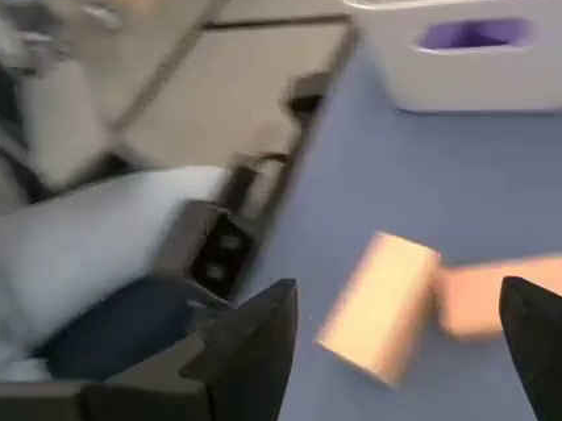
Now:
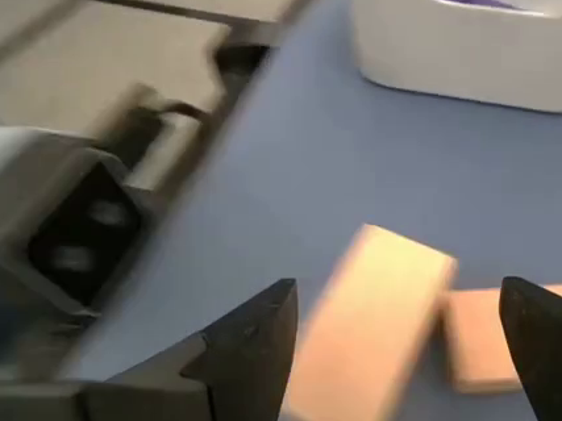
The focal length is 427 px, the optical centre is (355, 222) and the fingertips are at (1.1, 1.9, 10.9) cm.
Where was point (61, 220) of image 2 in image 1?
[206, 250]
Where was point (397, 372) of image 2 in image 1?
[400, 335]
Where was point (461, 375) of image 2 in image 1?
[453, 332]
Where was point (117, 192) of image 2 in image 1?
[234, 228]
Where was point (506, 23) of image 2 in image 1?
[484, 59]
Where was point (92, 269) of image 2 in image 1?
[225, 277]
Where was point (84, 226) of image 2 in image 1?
[219, 252]
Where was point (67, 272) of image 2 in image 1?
[213, 280]
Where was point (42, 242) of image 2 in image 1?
[198, 264]
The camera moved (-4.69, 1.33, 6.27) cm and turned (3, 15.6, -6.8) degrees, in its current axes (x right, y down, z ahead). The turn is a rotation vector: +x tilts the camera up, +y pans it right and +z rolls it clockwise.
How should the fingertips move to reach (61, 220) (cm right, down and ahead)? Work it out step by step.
In image 1: (206, 250)
Lens distortion: small
Corrected for the turn = (206, 250) rotated by (-3, -15.6, 6.8) degrees = (53, 250)
Shift in y = 250 - 220 = 30 px
Pixels from centre = 250 - 222 = 28 px
Depth = (focal length * move down - pixels from centre * move ahead) / shift = (427 * 1.33 - 28 * 6.27) / 30 = (567.91 - 175.56) / 30 = 392.35 / 30 = 13.1 cm
Right of the camera: about -9.2 cm
Down from the camera: about -0.1 cm
From the fingertips = (right, down, depth) - fingertips = (-9.2, -0.1, 13.1) - (1.1, 1.9, 10.9) = (-10.3, -2.0, 2.2) cm
Between the fingers? no
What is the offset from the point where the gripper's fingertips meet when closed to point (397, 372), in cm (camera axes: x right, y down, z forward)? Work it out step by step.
In image 1: (400, 335)
Lens distortion: small
Corrected for the turn = (400, 335) rotated by (-3, -15.6, 6.8) degrees = (267, 359)
Shift in x = 267 - 397 = -130 px
Pixels from centre = 267 - 355 = -88 px
Depth = (focal length * move right - pixels from centre * move ahead) / shift = (427 * (-4.69) - (-88) * 6.27) / (-130) = (-2002.63 - (-551.76)) / (-130) = -1450.87 / (-130) = 11.2 cm
Right of the camera = (x - centre x) * depth / focal length = (397 - 355) * 11.2 / 427 = 1.1 cm
Down from the camera = (y - centre y) * depth / focal length = (372 - 222) * 11.2 / 427 = 3.9 cm
From the fingertips = (right, down, depth) - fingertips = (1.1, 3.9, 11.2) - (1.1, 1.9, 10.9) = (0.0, 2.0, 0.3) cm
Between the fingers? no
